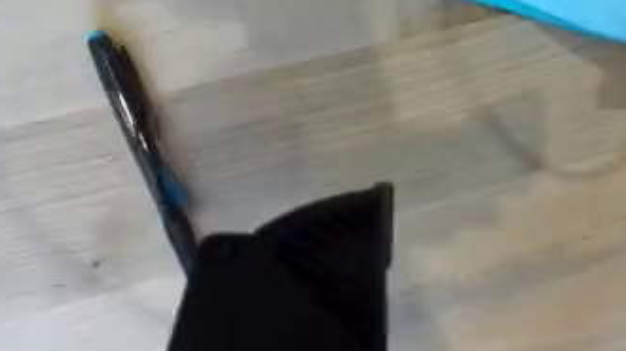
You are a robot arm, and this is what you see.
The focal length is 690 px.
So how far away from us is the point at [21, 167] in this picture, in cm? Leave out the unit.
35.0
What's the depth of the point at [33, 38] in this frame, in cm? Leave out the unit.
34.0
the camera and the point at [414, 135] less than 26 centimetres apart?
Nope
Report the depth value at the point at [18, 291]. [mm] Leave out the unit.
359
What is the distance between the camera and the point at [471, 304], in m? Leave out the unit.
0.395
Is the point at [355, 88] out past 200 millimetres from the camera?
Yep
